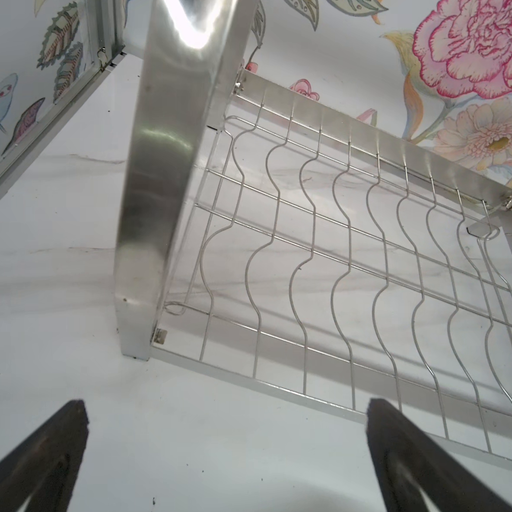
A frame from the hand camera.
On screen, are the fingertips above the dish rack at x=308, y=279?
no
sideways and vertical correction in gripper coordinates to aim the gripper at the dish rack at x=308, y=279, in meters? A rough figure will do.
right by 0.08 metres, down by 0.06 metres
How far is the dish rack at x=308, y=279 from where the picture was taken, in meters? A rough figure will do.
about 0.29 metres
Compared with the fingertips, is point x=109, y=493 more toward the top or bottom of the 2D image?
bottom
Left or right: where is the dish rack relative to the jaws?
right
